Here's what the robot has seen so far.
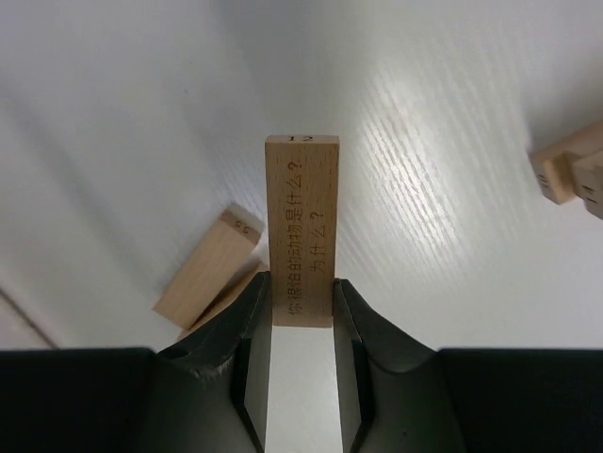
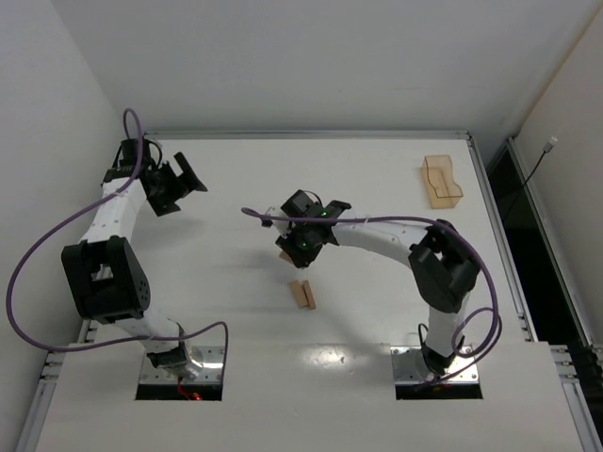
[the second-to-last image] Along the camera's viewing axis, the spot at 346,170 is 7.5 in out.
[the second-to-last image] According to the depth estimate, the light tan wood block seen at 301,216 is 5.1 in from the camera.
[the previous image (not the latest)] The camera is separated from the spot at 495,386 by 1.2 in.
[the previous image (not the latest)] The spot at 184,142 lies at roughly 7.5 in from the camera.
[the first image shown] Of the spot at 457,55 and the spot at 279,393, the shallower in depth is the spot at 457,55.
